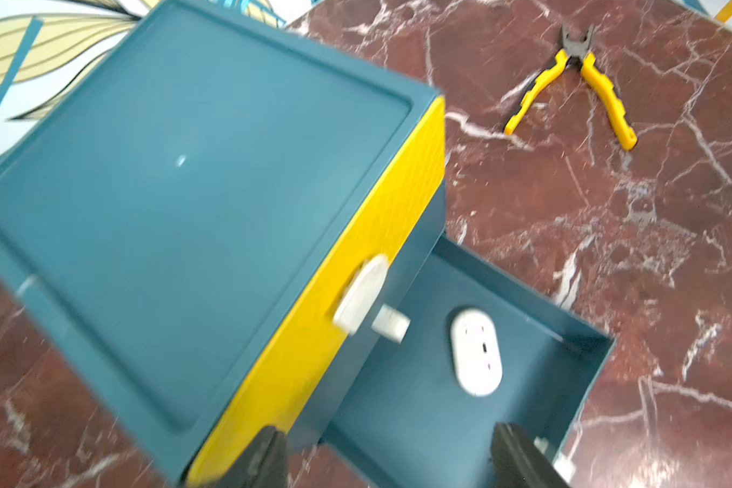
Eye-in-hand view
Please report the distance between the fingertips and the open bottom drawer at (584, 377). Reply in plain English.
The gap from the gripper tips to the open bottom drawer at (584, 377) is around 0.254 m.

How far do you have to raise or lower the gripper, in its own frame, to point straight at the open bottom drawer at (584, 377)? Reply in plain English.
The up/down move of the end effector in its own frame that lines it up with the open bottom drawer at (584, 377) is 0.138 m down.

